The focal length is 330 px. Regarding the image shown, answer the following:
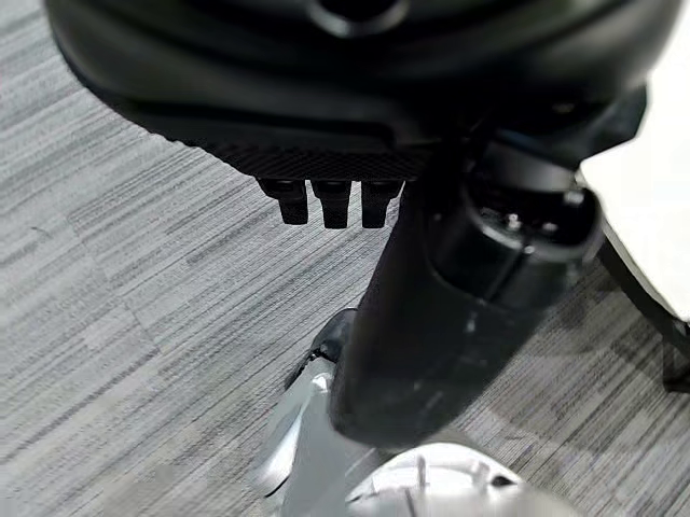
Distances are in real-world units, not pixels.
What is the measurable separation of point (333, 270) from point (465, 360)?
1.850 ft

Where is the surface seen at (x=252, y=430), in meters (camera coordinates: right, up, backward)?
(-0.186, -0.270, -0.561)

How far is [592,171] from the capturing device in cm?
30.8

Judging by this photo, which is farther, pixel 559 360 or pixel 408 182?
pixel 559 360

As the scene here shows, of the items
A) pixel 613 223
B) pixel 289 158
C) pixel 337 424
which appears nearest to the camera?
pixel 289 158

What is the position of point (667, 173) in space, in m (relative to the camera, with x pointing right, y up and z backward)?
(0.299, 0.096, -0.320)

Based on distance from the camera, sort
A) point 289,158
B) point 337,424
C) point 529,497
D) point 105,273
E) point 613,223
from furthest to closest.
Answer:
point 105,273 > point 613,223 > point 529,497 > point 337,424 > point 289,158

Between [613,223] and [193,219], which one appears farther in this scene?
[193,219]

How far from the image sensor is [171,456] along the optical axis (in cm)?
54.0

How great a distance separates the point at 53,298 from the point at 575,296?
38.33 inches

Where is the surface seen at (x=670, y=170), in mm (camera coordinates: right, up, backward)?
(303, 100, -322)

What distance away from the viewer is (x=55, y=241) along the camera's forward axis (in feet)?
1.900

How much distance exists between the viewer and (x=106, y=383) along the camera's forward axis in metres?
0.548

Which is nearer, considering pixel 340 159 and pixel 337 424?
pixel 340 159

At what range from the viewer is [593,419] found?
629mm

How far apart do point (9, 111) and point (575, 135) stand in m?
0.949

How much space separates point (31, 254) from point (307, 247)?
48.0 cm

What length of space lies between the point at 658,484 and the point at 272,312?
2.636 ft

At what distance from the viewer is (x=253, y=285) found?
60.2 centimetres

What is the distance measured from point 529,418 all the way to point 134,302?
29.40 inches

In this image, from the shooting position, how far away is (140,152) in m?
0.624

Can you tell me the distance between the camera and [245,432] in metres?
0.558

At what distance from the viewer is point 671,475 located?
24.70 inches
